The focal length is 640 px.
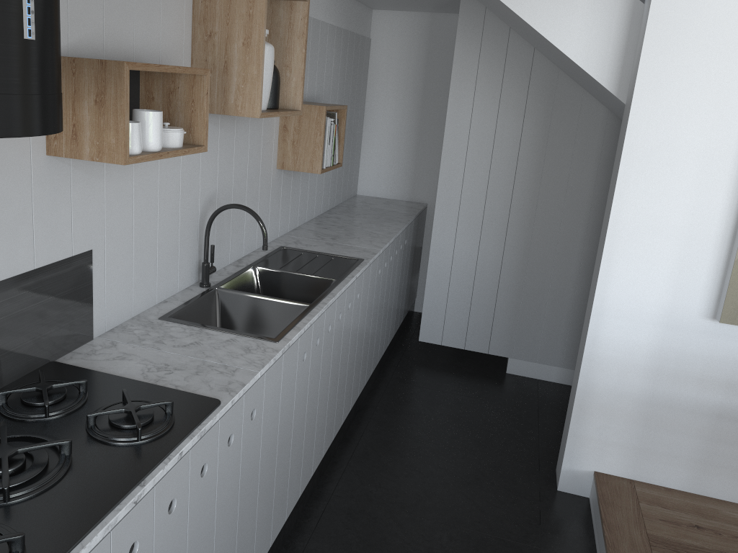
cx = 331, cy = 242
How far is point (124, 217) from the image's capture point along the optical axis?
210 cm

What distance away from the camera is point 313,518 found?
2.62 m

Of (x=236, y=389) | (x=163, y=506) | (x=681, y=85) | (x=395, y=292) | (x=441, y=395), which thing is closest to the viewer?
(x=163, y=506)

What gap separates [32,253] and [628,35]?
2379mm

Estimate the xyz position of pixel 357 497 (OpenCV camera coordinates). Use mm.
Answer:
(112, 1113, 2779)

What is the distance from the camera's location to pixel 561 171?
378 cm

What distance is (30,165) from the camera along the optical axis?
5.46 feet

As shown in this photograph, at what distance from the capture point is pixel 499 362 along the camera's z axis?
14.1 feet

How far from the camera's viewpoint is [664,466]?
2.78m

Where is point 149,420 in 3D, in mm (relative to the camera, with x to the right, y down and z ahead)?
(-443, 435, 1549)

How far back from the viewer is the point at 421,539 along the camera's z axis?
2.55m

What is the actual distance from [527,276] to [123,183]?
8.91ft

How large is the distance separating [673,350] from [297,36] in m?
2.06

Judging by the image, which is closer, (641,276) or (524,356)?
(641,276)

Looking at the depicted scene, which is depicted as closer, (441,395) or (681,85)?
(681,85)

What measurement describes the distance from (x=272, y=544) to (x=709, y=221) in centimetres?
208

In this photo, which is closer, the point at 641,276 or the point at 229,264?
the point at 641,276

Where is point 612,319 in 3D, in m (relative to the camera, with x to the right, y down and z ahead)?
(1.20, 0.33, 2.71)

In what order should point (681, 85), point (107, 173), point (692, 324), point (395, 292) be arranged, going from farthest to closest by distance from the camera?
point (395, 292)
point (692, 324)
point (681, 85)
point (107, 173)

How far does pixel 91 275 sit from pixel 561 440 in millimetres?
2595

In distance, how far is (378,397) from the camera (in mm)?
3677

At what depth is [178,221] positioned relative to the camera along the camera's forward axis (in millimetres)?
2442

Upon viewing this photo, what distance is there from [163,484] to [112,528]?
0.18 metres
